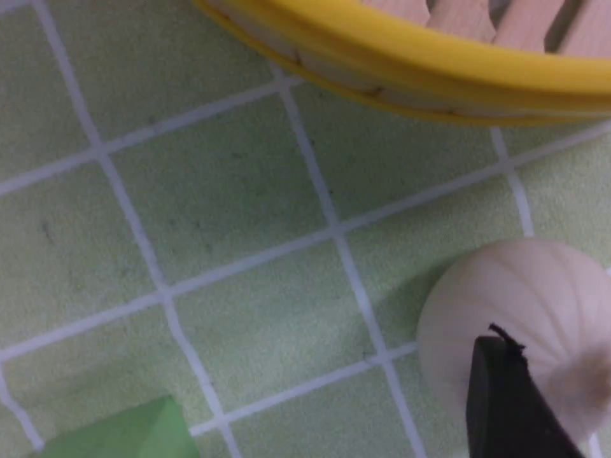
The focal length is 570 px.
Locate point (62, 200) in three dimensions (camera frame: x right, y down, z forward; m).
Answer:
(-0.062, -0.007, 0.151)

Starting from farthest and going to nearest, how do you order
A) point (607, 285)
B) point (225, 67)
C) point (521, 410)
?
1. point (225, 67)
2. point (607, 285)
3. point (521, 410)

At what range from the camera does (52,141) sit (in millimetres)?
150

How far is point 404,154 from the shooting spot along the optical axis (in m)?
0.149

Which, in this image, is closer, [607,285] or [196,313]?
[607,285]

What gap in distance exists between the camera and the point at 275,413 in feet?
0.521

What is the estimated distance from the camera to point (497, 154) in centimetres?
14.9

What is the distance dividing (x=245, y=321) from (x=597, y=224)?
0.324 ft

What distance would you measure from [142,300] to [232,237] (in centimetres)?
2.9

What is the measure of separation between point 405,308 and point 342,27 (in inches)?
3.50

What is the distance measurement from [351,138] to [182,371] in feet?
0.252

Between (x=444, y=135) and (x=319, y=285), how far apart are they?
0.052 m

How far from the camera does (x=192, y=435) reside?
15.9 centimetres

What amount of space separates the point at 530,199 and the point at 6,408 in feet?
0.493

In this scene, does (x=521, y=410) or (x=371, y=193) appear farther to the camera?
(x=371, y=193)

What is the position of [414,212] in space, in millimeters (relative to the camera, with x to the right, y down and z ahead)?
(29, -4, 151)

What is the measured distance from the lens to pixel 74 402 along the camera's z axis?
158 mm

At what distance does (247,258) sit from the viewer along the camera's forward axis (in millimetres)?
153

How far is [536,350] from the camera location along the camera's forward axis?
117 mm

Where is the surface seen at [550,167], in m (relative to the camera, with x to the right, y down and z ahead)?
(0.065, -0.016, 0.149)

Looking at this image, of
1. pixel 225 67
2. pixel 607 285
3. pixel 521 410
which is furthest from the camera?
pixel 225 67

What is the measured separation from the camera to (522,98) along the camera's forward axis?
3.49 inches
